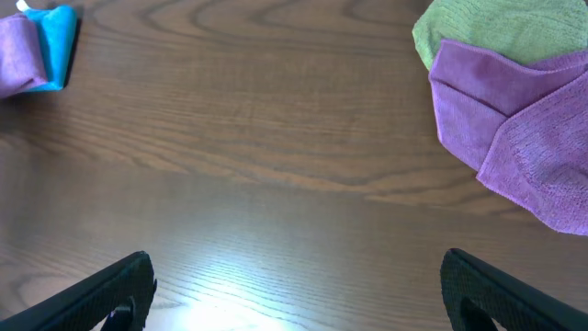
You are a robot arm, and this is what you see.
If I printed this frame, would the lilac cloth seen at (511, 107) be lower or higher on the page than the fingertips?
higher

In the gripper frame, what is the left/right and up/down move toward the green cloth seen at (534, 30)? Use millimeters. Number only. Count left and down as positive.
[-257, -70]

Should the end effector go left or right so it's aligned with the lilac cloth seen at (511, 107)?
right

